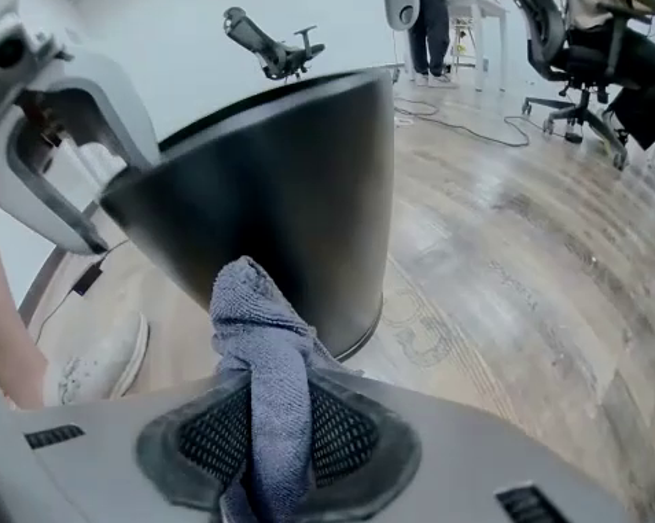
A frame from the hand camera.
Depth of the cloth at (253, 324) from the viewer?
Somewhere near 8.9 cm.

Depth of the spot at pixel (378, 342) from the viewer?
Somewhere near 25.7 cm.

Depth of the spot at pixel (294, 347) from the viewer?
Somewhere near 9.0 cm.

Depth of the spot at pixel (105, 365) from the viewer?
Somewhere near 18.8 cm.

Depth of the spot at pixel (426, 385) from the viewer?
Somewhere near 21.6 cm.

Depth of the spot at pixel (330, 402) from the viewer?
Somewhere near 7.4 cm.

